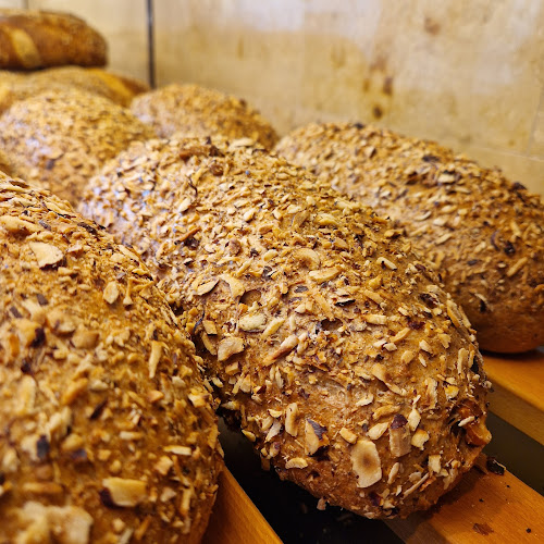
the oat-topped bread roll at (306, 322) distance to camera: 29 cm
